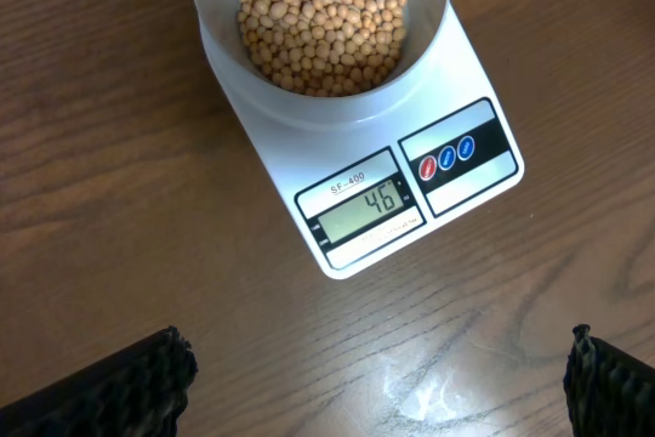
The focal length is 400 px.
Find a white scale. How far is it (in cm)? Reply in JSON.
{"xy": [388, 158], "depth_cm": 24.7}
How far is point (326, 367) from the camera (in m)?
0.262
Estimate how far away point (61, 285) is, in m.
0.240
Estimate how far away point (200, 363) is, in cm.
25.1
